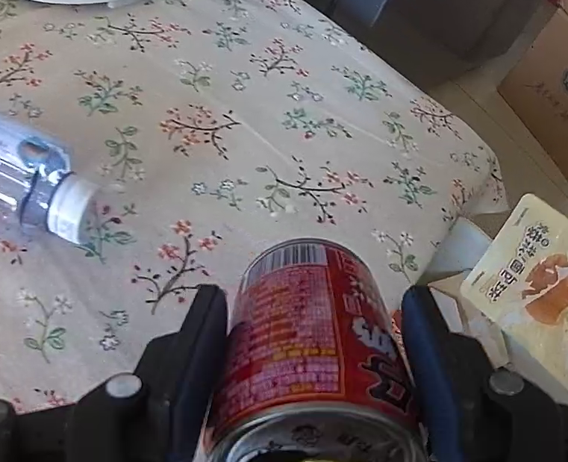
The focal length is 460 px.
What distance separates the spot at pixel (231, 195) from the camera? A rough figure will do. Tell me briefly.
It's 28 cm away.
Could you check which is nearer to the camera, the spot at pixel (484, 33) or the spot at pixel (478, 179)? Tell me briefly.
The spot at pixel (478, 179) is nearer the lens.
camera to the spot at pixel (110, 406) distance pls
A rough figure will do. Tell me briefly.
Estimated at 7 cm.
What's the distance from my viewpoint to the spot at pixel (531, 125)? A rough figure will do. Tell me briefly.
Roughly 103 cm from the viewpoint.
